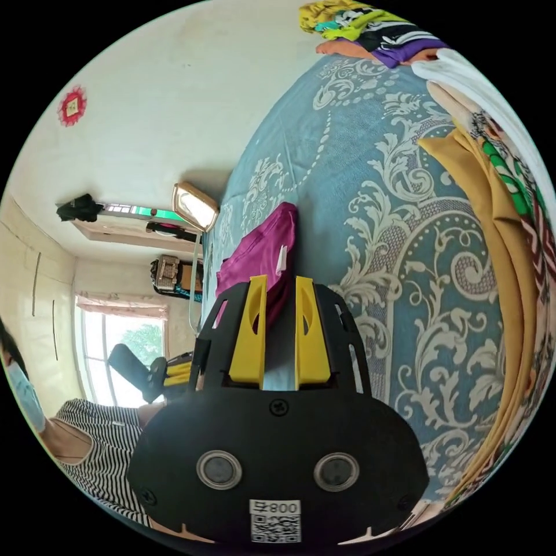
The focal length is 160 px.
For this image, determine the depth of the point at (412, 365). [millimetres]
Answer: Around 102 millimetres.
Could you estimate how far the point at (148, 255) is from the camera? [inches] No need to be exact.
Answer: Approximately 88 inches.
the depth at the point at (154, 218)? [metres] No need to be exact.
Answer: Somewhere near 1.18 metres.
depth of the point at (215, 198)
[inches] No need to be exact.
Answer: Estimated at 41 inches.
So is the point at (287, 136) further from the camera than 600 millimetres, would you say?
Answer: No
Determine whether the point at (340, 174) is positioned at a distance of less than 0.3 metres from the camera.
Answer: Yes
